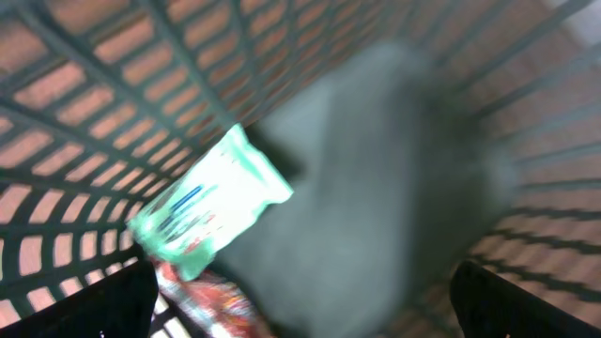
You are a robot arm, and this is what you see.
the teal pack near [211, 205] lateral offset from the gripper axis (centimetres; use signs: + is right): -8
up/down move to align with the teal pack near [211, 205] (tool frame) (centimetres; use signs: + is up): -7
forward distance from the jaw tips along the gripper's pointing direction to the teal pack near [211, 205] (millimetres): 145
